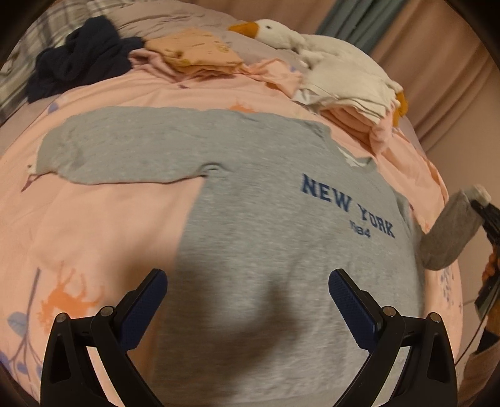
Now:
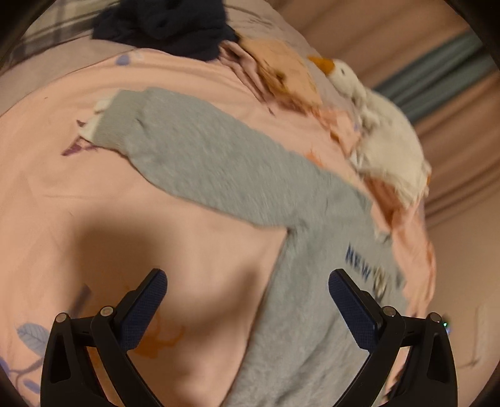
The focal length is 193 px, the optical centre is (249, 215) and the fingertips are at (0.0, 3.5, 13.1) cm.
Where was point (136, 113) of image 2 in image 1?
[57, 140]
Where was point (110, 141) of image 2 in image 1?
[44, 167]
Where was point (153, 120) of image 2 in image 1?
[68, 138]
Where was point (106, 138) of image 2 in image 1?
[42, 166]
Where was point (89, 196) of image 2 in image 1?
[36, 209]
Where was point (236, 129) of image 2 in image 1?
[142, 114]
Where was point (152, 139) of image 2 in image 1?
[68, 152]
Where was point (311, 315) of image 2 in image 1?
[245, 260]
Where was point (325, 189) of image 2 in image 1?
[256, 130]
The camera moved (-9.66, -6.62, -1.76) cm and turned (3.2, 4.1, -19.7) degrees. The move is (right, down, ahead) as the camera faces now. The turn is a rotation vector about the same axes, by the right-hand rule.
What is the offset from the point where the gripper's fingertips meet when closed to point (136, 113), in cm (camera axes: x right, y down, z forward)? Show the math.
Same point in image 1: (57, 140)
Lens distortion: too large to triangulate
Depth ~ 14.3 cm
Right of the camera ~ -10.8 cm
Down from the camera ~ -9.7 cm
Offset = (right, down, depth) - fingertips = (-10.8, -9.7, 14.3) - (0.0, 3.5, 13.1) = (-10.8, -13.2, 1.2) cm
Between the fingers? no
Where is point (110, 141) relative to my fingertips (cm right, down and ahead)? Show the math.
Same point in image 1: (44, 167)
Lens distortion: too large to triangulate
Depth ~ 13.1 cm
Right of the camera ~ -12.6 cm
Down from the camera ~ -6.7 cm
Offset = (right, down, depth) - fingertips = (-12.6, -6.7, 13.1) - (0.0, 3.5, 13.1) = (-12.6, -10.2, 0.0) cm
Between the fingers? no
